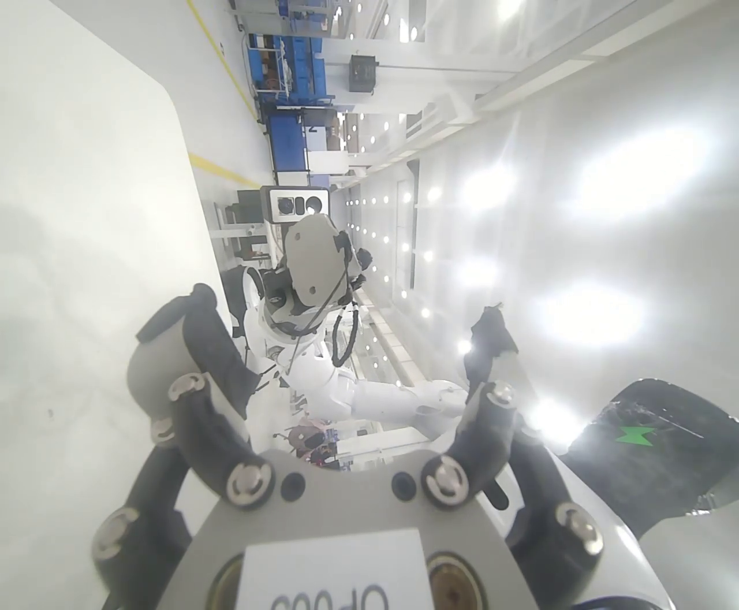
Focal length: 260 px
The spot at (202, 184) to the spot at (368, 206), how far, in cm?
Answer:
507.3
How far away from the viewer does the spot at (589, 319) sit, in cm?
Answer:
371.6
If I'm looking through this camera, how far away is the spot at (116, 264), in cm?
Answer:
34.6
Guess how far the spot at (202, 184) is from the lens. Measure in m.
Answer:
2.273
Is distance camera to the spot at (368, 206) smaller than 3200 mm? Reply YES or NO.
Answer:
NO
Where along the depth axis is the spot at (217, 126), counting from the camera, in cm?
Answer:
286.2
